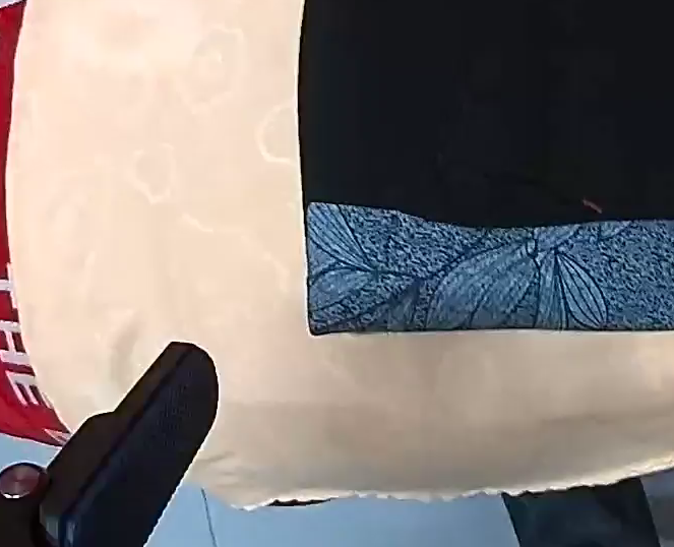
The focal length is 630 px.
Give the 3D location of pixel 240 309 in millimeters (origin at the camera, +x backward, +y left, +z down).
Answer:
(-362, 56, 22)

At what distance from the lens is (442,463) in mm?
351

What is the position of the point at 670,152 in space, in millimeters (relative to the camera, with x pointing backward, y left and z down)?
(-263, -156, -54)

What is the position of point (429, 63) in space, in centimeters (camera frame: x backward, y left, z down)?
(-29.4, -4.4, -10.2)

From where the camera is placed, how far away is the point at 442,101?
29.1 centimetres

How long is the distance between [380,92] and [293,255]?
0.335ft

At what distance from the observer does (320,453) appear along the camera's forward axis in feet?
1.223

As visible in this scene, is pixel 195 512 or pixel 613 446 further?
pixel 195 512

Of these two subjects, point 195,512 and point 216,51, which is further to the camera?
point 195,512

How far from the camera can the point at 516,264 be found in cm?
28.2

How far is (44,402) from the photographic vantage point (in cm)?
44.8

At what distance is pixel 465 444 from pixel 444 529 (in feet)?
1.957

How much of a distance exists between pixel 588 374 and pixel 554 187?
10.1cm

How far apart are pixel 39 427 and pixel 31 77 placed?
274 mm

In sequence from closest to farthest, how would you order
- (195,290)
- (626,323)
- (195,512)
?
1. (626,323)
2. (195,290)
3. (195,512)

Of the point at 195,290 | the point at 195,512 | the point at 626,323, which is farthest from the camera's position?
the point at 195,512

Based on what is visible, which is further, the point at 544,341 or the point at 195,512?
the point at 195,512

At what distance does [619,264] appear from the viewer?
0.269 meters

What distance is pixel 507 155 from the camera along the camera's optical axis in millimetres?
283

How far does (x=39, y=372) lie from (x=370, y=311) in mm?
281

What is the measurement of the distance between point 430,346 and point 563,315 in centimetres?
7.5

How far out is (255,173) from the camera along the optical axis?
35.3cm

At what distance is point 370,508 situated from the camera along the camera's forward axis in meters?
0.903
